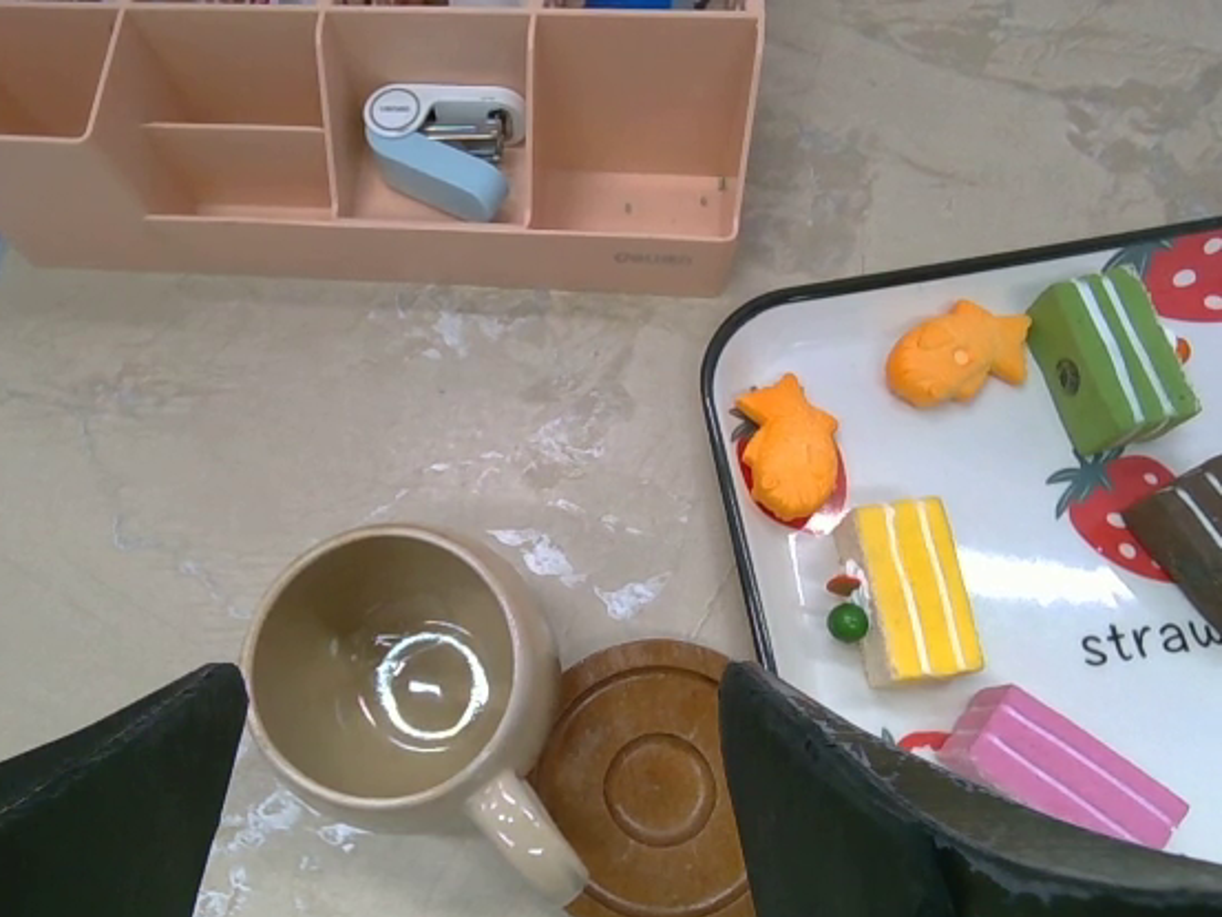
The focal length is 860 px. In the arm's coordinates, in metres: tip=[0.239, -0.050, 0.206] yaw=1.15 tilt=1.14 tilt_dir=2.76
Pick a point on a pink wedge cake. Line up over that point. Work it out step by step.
Pink wedge cake: at (1013, 745)
Spot straight below the gripper: (525, 735)
Error right in the image ≈ 0.161 m
Error up in the image ≈ -0.002 m
Image right, in the arm's axes = (cos(yaw), sin(yaw)) = (cos(1.15), sin(1.15)) = (0.408, 0.913)
Image up, in the arm's axes = (-sin(yaw), cos(yaw)) = (-0.913, 0.408)
Move = error right · image right + error up · image up = 0.161 · (0.408, 0.913) + (-0.002) · (-0.913, 0.408) = (0.068, 0.146) m
Target = tip + move = (0.239, -0.050) + (0.068, 0.146) = (0.307, 0.096) m
Length of the move = √(0.068² + 0.146²) = 0.161 m
Lined up before moving (within 0.02 m)? 0.161 ≥ 0.02, so no
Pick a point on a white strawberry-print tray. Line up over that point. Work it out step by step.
White strawberry-print tray: at (1081, 624)
Spot straight below the gripper: (525, 735)
Error right in the image ≈ 0.206 m
Error up in the image ≈ 0.043 m
Image right, in the arm's axes = (cos(yaw), sin(yaw)) = (cos(1.15), sin(1.15)) = (0.408, 0.913)
Image up, in the arm's axes = (-sin(yaw), cos(yaw)) = (-0.913, 0.408)
Move = error right · image right + error up · image up = 0.206 · (0.408, 0.913) + 0.043 · (-0.913, 0.408) = (0.045, 0.206) m
Target = tip + move = (0.239, -0.050) + (0.045, 0.206) = (0.284, 0.156) m
Length of the move = √(0.045² + 0.206²) = 0.211 m
Lined up before moving (within 0.02 m)? 0.211 ≥ 0.02, so no
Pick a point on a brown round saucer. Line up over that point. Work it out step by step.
Brown round saucer: at (630, 783)
Spot straight below the gripper: (525, 735)
Error right in the image ≈ 0.033 m
Error up in the image ≈ -0.013 m
Image right, in the arm's axes = (cos(yaw), sin(yaw)) = (cos(1.15), sin(1.15)) = (0.408, 0.913)
Image up, in the arm's axes = (-sin(yaw), cos(yaw)) = (-0.913, 0.408)
Move = error right · image right + error up · image up = 0.033 · (0.408, 0.913) + (-0.013) · (-0.913, 0.408) = (0.025, 0.025) m
Target = tip + move = (0.239, -0.050) + (0.025, 0.025) = (0.264, -0.025) m
Length of the move = √(0.025² + 0.025²) = 0.035 m
Lined up before moving (within 0.02 m)? 0.035 ≥ 0.02, so no
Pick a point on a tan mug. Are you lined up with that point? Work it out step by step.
Tan mug: at (398, 663)
Spot straight below the gripper: (525, 735)
Error right in the image ≈ -0.054 m
Error up in the image ≈ 0.033 m
Image right, in the arm's axes = (cos(yaw), sin(yaw)) = (cos(1.15), sin(1.15)) = (0.408, 0.913)
Image up, in the arm's axes = (-sin(yaw), cos(yaw)) = (-0.913, 0.408)
Move = error right · image right + error up · image up = -0.054 · (0.408, 0.913) + 0.033 · (-0.913, 0.408) = (-0.052, -0.036) m
Target = tip + move = (0.239, -0.050) + (-0.052, -0.036) = (0.187, -0.086) m
Length of the move = √((-0.052)² + (-0.036)²) = 0.063 m
Lined up (within 0.02 m)? 0.063 ≥ 0.02, so no
